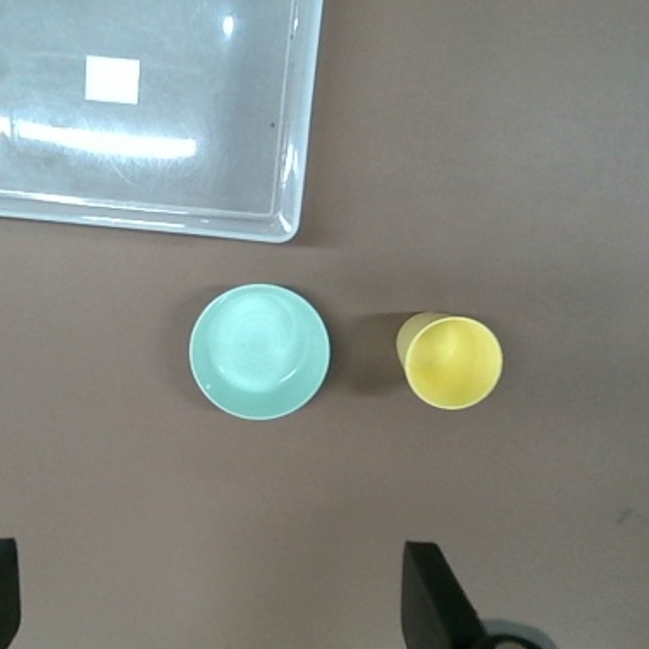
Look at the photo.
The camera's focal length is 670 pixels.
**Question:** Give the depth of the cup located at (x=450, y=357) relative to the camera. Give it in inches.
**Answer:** about 23.2 inches

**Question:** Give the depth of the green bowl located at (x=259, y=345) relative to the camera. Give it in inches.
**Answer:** about 24.3 inches

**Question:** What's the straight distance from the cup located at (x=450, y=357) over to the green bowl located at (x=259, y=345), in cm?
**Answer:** about 17.1 centimeters

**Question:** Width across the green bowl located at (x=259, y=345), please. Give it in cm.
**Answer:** about 12.4 centimeters

